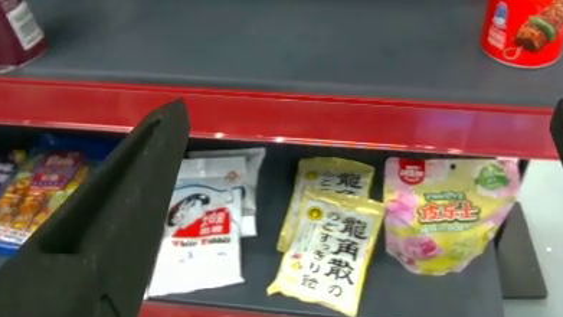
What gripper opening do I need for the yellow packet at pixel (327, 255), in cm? around 12 cm
